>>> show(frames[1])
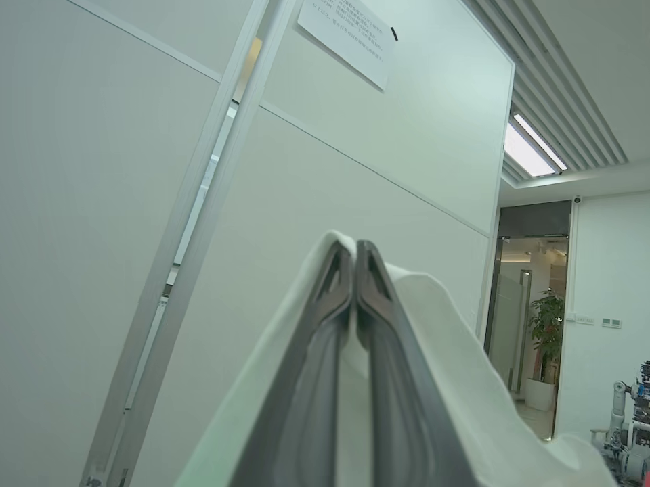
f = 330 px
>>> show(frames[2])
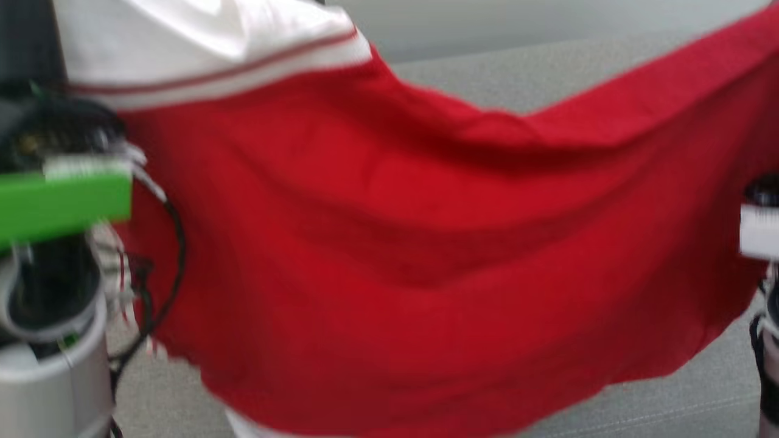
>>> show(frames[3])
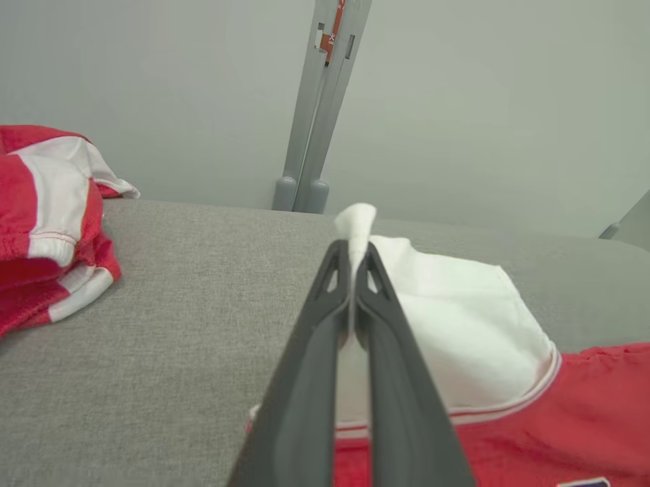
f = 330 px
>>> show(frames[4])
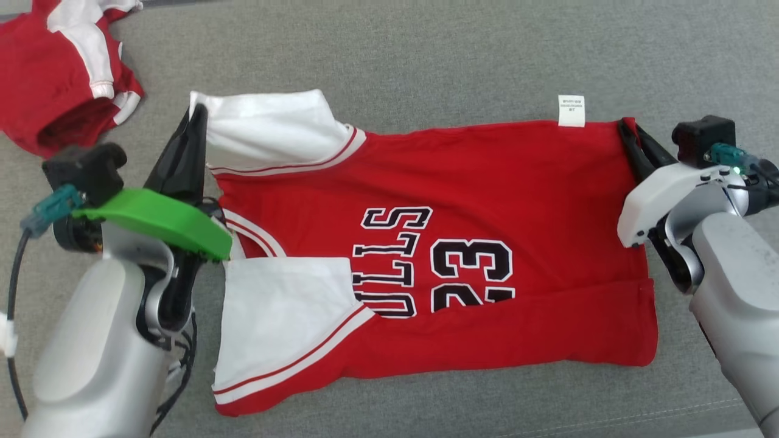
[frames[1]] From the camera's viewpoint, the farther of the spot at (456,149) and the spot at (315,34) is the spot at (456,149).
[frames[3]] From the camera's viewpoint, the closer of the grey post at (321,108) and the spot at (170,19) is the spot at (170,19).
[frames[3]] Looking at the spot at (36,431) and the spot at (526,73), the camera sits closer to the spot at (36,431).
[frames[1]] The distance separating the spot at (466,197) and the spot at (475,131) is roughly 26 centimetres.
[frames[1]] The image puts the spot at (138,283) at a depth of 61 centimetres.
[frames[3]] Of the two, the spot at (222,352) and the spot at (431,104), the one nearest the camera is the spot at (222,352).
